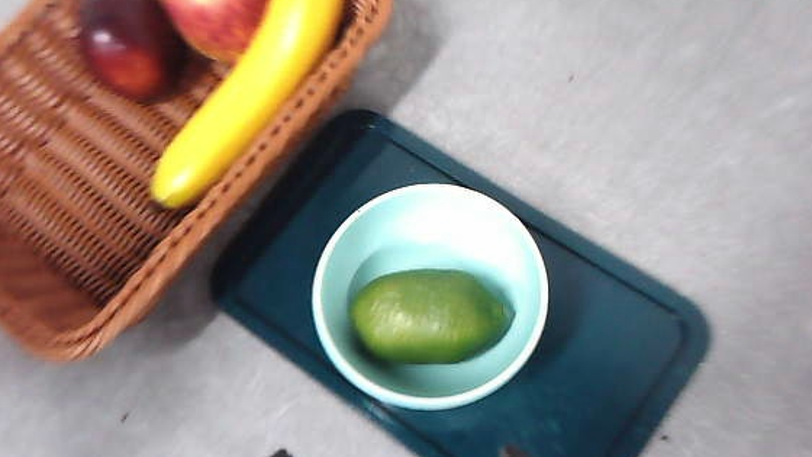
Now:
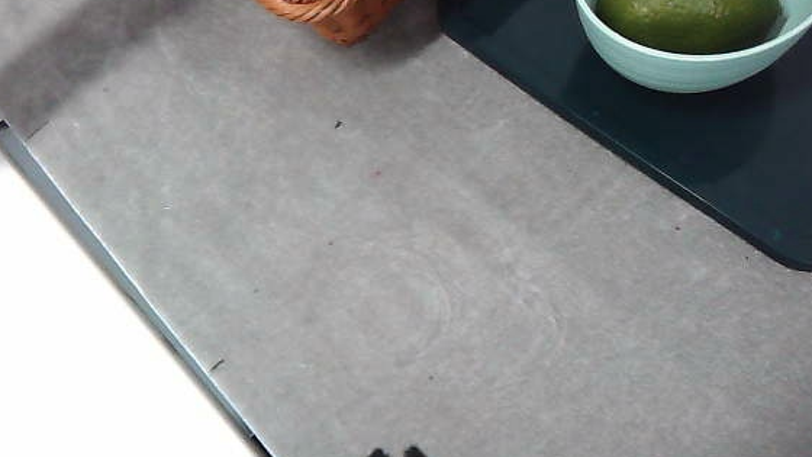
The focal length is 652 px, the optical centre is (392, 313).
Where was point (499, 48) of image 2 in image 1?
[274, 329]
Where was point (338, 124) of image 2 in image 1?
[125, 416]
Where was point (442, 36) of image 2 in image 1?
[220, 315]
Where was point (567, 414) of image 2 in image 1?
out of view
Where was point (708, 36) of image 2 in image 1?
[443, 357]
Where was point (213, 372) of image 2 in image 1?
out of view
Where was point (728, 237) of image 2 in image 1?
out of view
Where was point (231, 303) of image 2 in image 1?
out of view
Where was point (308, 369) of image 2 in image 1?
out of view
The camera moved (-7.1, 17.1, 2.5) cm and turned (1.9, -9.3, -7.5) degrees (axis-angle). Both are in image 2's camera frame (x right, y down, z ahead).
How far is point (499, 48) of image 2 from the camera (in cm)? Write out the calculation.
Match in image 1: (274, 329)
Lens distortion: small
With the camera's turn undone = (274, 329) rotated by (-1.9, 9.3, 7.5) degrees = (378, 342)
Shift in y = 342 - 48 = 294 px
Pixels from centre = 342 - 313 = 29 px
Depth = (focal length × move down - pixels from centre × move ahead) / shift = (652 × 17.1 - 29 × 2.5) / 294 = (11149.2 - 72.5) / 294 = 11076.7 / 294 = 37.7 cm
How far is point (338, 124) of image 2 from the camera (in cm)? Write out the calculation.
Match in image 1: (125, 416)
Lens distortion: small
With the camera's turn undone = (125, 416) rotated by (-1.9, 9.3, 7.5) degrees = (229, 405)
Shift in y = 405 - 124 = 281 px
Pixels from centre = 405 - 313 = 92 px
Depth = (focal length × move down - pixels from centre × move ahead) / shift = (652 × 17.1 - 92 × 2.5) / 281 = (11149.2 - 230) / 281 = 10919.2 / 281 = 38.9 cm
